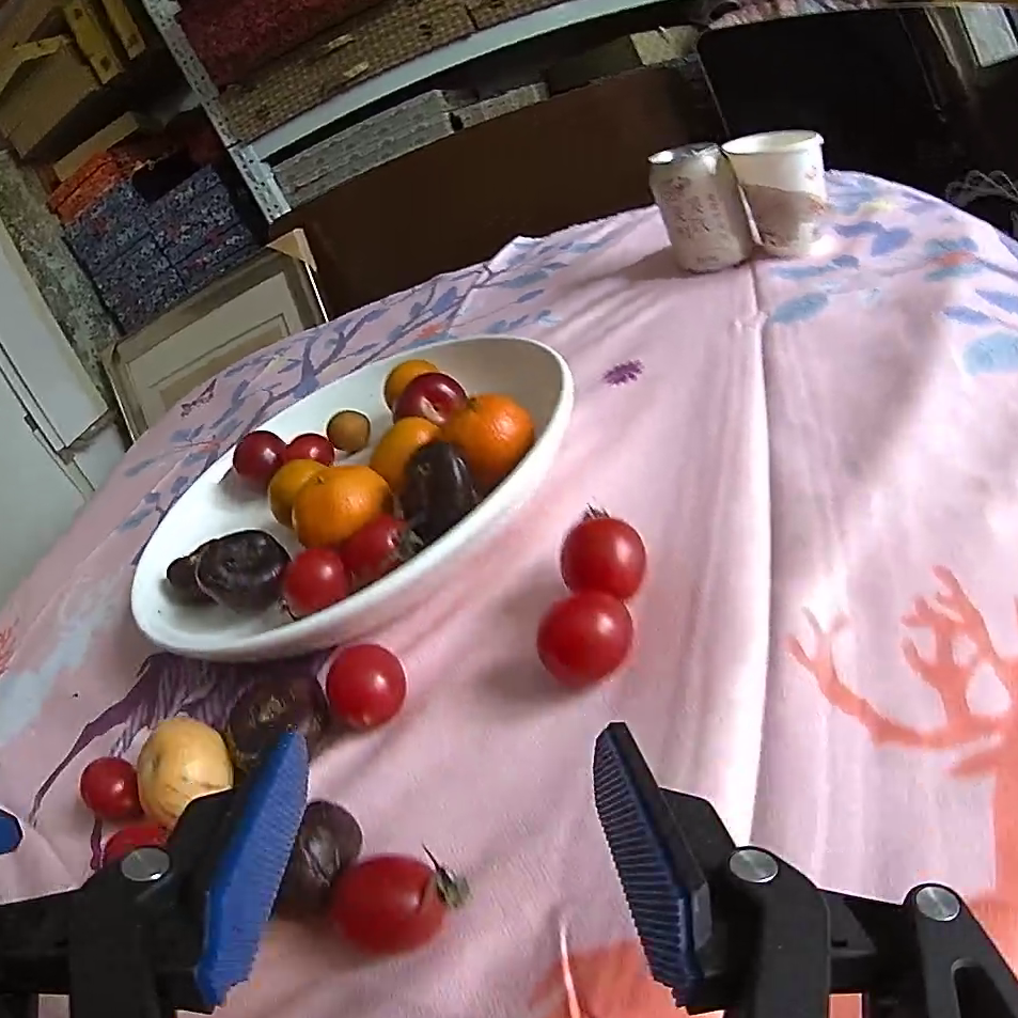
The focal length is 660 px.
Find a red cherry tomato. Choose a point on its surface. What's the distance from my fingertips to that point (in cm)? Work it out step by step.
Where the fingertips would meet: at (460, 754), depth ≈ 12.9 cm
Red cherry tomato: at (588, 627), depth ≈ 19.6 cm
Ahead = object depth - fingertip depth = 19.6 - 12.9 = 6.7 cm
Right of the fingertips ≈ 3.9 cm
Down from the fingertips ≈ -2.0 cm
Straight-line distance = sqrt(ahead^2 + right^2 + down^2) = sqrt(6.7^2 + 3.9^2 + (-2.0)^2) = 8.0 cm
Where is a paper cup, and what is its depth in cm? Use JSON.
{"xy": [778, 169], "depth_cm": 33.8}
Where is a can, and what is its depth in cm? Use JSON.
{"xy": [694, 188], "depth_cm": 38.0}
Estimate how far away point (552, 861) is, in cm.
16.4
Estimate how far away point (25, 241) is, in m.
1.28
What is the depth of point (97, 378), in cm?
151.4
